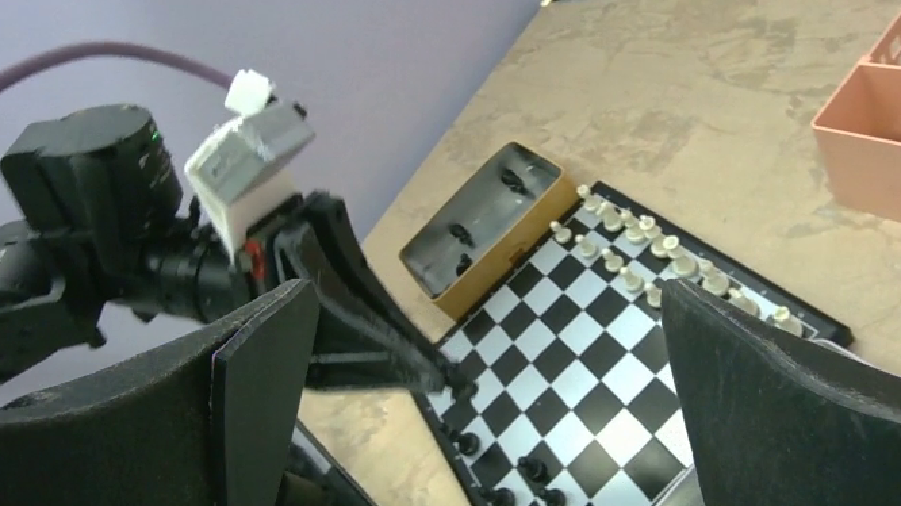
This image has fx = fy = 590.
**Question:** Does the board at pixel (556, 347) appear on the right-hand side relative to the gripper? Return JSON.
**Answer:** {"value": true}

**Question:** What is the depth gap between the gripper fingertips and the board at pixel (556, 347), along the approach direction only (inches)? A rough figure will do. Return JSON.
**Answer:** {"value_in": 6}

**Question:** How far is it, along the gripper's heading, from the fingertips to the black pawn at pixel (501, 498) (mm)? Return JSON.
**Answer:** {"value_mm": 36}

